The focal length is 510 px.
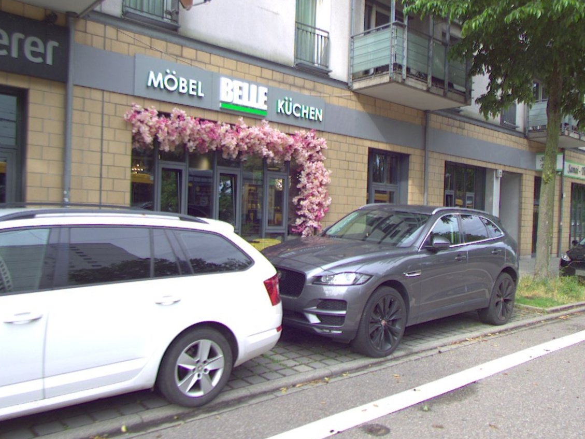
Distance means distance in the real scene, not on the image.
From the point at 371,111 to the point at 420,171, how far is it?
97.3 inches

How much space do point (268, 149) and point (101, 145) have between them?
3523 mm

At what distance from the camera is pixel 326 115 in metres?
11.7

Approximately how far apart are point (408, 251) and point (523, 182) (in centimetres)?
1420

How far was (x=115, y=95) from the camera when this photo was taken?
8.49m

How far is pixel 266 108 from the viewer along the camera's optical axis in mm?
10518

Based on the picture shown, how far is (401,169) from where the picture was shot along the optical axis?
46.6 feet

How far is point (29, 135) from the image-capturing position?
768 centimetres

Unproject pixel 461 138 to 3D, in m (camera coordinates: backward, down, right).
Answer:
(-15.36, -2.32, 5.02)

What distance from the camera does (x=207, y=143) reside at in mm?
9832

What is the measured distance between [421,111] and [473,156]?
9.46ft

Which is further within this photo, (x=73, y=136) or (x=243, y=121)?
(x=243, y=121)

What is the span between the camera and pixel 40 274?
3.24m

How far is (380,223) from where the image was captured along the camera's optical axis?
7976 millimetres

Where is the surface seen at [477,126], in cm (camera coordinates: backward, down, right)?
(-1600, -277, 573)

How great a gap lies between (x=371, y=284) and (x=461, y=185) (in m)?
12.6

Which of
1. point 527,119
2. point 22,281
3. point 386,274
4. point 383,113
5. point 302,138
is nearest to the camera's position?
point 22,281

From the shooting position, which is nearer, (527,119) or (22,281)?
(22,281)

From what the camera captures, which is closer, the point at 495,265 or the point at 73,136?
the point at 495,265

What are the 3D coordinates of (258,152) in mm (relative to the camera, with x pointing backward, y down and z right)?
(-10858, -1361, -723)

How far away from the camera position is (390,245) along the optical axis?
6029 millimetres

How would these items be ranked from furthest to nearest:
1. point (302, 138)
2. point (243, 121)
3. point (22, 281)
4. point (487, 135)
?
point (487, 135) → point (302, 138) → point (243, 121) → point (22, 281)

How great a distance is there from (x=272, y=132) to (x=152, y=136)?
2.57 m
